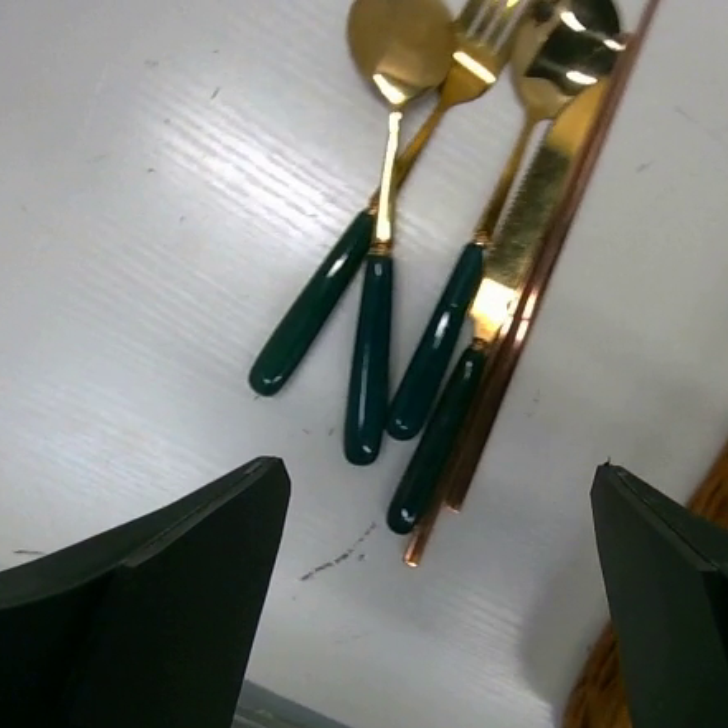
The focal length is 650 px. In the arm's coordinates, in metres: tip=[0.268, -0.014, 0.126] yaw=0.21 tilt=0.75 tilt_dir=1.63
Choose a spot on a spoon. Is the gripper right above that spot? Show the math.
Spoon: pixel (400, 40)
Going straight down, the gripper lands at: (408, 405)
Gap right in the image ≈ -0.003 m
Gap up in the image ≈ 0.135 m
Image right, in the arm's axes = (cos(yaw), sin(yaw)) = (cos(0.21), sin(0.21)) = (0.978, 0.208)
Image up, in the arm's axes = (-sin(yaw), cos(yaw)) = (-0.208, 0.978)
Move = gap right × image right + gap up × image up = -0.003 × (0.978, 0.208) + 0.135 × (-0.208, 0.978) = (-0.031, 0.131) m
New position = tip + move = (0.268, -0.014) + (-0.031, 0.131) = (0.237, 0.117) m
Length of the move = √((-0.031)² + 0.131²) = 0.135 m
Lined up (within 0.02 m)? 0.135 ≥ 0.02, so no
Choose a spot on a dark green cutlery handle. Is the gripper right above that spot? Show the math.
Dark green cutlery handle: pixel (316, 304)
Going straight down, the gripper lands at: (408, 405)
Gap right in the image ≈ -0.035 m
Gap up in the image ≈ 0.039 m
Image right, in the arm's axes = (cos(yaw), sin(yaw)) = (cos(0.21), sin(0.21)) = (0.978, 0.208)
Image up, in the arm's axes = (-sin(yaw), cos(yaw)) = (-0.208, 0.978)
Move = gap right × image right + gap up × image up = -0.035 × (0.978, 0.208) + 0.039 × (-0.208, 0.978) = (-0.042, 0.031) m
New position = tip + move = (0.268, -0.014) + (-0.042, 0.031) = (0.226, 0.017) m
Length of the move = √((-0.042)² + 0.031²) = 0.052 m
Lined up (within 0.02 m)? 0.052 ≥ 0.02, so no
